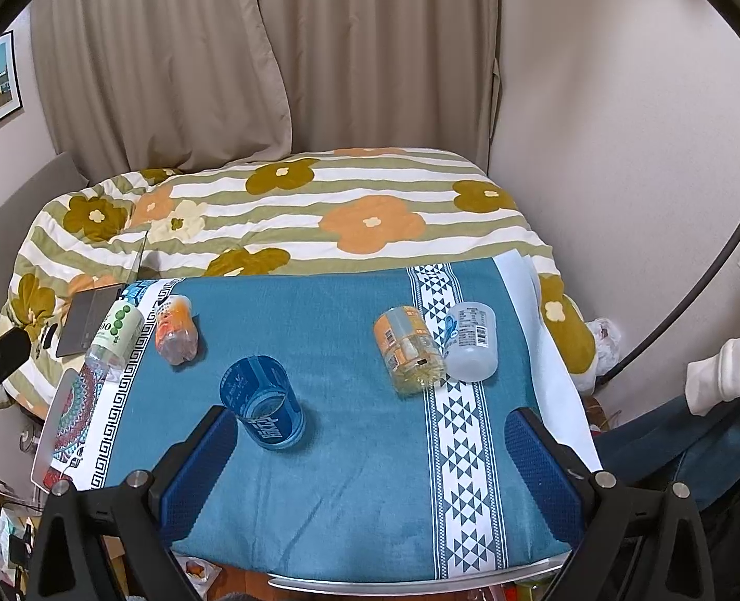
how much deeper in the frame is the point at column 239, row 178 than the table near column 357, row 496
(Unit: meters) By about 0.826m.
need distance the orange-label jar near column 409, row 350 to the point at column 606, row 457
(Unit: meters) Roughly 0.409m in a straight line.
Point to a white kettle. I can't answer that: there isn't a white kettle in the photo.
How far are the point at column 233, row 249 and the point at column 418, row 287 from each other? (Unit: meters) Around 0.602m.
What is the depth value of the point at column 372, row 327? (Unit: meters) Close to 0.400m.
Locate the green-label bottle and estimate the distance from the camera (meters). column 115, row 335, 0.334m
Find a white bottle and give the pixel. column 471, row 342
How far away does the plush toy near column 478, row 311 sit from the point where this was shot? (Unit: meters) I can't answer that: there isn't a plush toy in the photo.
